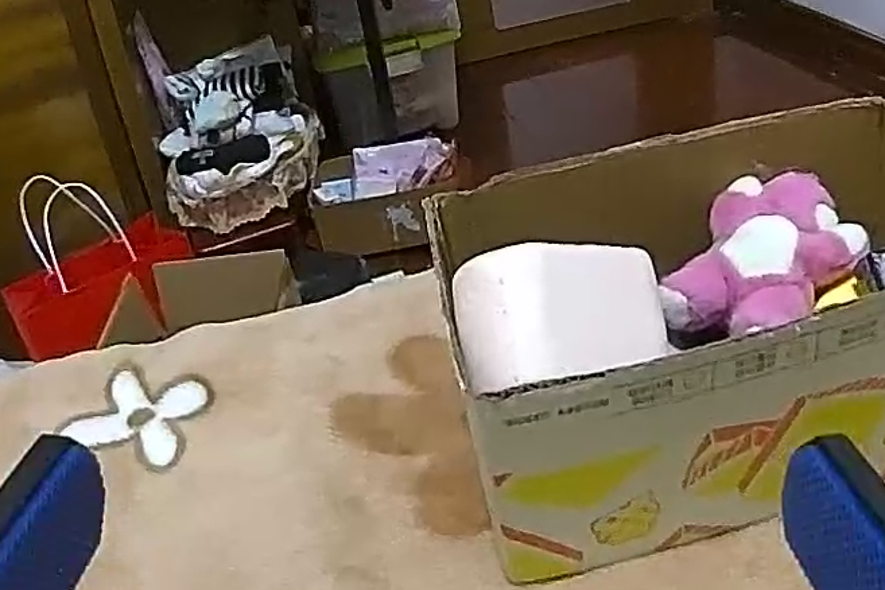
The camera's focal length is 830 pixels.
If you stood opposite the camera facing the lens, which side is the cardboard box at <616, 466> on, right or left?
Left.
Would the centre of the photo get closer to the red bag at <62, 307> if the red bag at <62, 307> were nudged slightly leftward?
No.
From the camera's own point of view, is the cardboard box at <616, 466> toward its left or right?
Right.
